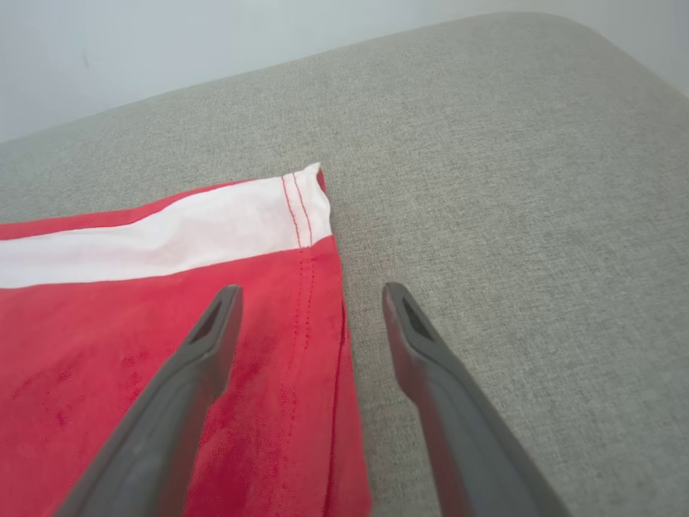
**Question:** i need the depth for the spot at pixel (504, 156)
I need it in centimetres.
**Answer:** The depth is 18.7 cm.

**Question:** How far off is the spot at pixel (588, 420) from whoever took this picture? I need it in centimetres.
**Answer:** It's roughly 11.1 cm from the lens.

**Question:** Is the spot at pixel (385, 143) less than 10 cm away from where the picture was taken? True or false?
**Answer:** false

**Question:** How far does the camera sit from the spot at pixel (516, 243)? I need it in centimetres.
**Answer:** Roughly 15.4 cm.

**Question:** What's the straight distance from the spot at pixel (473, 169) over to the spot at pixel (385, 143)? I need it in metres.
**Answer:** I'd say 0.051 m.

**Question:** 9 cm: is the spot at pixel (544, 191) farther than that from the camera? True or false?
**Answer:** true

